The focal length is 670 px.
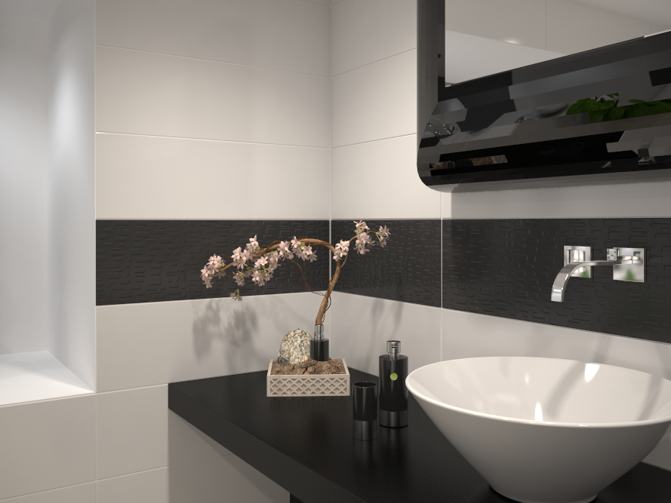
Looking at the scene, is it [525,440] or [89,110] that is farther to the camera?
[89,110]

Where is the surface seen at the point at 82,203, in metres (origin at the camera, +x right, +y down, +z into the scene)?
(-0.87, -0.16, 2.28)

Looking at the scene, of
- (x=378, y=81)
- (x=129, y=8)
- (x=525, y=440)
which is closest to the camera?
(x=525, y=440)

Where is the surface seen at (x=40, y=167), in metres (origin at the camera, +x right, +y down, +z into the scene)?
(-1.25, -0.36, 2.82)

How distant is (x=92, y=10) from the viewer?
214 cm

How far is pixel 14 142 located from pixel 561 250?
7.32ft

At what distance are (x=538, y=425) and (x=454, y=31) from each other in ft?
3.23

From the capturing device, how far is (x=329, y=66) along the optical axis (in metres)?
2.60

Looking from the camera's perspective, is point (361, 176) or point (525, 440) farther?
point (361, 176)

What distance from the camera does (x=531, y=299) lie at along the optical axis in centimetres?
180

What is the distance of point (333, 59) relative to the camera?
2.58m

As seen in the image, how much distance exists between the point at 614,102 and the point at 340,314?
4.88 feet

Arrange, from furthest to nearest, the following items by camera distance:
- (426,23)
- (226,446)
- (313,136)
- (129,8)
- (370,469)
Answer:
(313,136) → (129,8) → (226,446) → (426,23) → (370,469)

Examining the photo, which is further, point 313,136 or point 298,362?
point 313,136

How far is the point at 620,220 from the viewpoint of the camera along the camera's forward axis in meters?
1.57

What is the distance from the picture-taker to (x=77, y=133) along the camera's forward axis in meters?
2.34

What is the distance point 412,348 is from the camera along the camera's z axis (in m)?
2.23

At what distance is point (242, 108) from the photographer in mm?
2402

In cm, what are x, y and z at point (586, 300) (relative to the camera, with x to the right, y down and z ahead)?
(62, 12, 166)

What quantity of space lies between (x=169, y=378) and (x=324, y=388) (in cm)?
55

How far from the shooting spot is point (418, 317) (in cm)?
220

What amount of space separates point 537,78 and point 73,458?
1.77 meters

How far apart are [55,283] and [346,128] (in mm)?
1325
